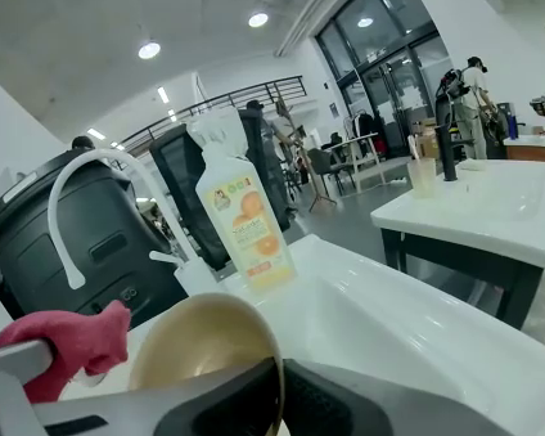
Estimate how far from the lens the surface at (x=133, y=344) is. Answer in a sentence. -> The z-distance from the camera to the surface at (x=133, y=344) is 320mm.
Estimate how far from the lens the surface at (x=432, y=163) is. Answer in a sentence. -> The z-distance from the camera to the surface at (x=432, y=163) is 442mm.
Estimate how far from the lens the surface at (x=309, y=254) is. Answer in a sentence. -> The z-distance from the camera to the surface at (x=309, y=254) is 392mm.
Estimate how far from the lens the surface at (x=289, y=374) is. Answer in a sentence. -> The z-distance from the camera to the surface at (x=289, y=374) is 78mm.
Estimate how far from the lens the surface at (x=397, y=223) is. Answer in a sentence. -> The z-distance from the camera to the surface at (x=397, y=223) is 422mm.
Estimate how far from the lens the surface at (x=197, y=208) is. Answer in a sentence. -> The z-distance from the camera to the surface at (x=197, y=208) is 859mm.
